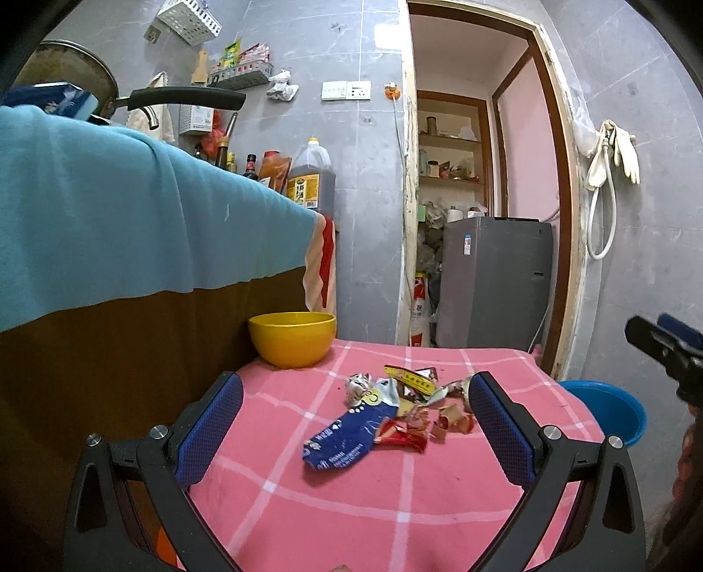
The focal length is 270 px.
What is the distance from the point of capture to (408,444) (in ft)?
0.709

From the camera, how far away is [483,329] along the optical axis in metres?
1.212

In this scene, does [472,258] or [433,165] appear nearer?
[472,258]

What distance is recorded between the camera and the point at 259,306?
39.0 cm

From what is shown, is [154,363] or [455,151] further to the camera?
[455,151]

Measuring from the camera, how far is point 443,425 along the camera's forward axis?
238 millimetres

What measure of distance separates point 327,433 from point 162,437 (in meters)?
0.180

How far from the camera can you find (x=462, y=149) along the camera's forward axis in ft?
6.352

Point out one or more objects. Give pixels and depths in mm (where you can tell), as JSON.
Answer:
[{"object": "yellow packet", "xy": [411, 379], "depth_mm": 310}, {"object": "pink checked cloth", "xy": [307, 505], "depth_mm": 154}, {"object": "blue bucket", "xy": [615, 406]}, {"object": "yellow bowl", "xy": [291, 337], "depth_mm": 346}, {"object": "blue wrapper", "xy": [349, 433], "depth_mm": 225}]

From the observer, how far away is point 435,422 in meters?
0.241

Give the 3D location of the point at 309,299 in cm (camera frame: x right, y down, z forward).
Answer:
(-9.8, 0.7, 60.5)

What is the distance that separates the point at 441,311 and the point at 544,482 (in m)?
1.672

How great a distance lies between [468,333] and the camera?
1223mm

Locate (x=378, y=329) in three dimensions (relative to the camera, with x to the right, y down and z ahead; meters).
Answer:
(0.083, 0.109, 0.883)

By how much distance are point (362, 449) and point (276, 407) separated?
10.3cm

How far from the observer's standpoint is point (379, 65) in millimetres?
708

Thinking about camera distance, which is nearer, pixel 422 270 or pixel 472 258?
pixel 472 258

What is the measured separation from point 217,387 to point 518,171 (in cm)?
204.7
